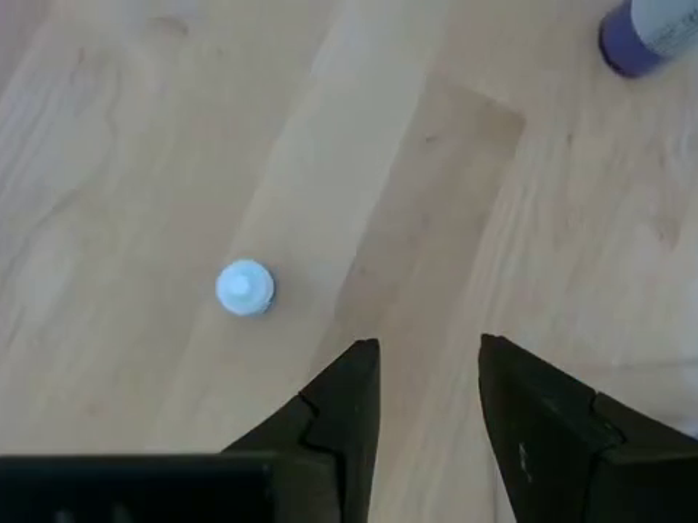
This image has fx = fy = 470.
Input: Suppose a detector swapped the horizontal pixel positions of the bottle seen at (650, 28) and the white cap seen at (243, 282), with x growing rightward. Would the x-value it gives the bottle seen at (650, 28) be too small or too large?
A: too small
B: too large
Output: A
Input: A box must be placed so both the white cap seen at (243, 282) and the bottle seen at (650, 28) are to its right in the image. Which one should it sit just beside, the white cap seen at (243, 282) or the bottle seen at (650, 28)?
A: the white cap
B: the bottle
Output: A
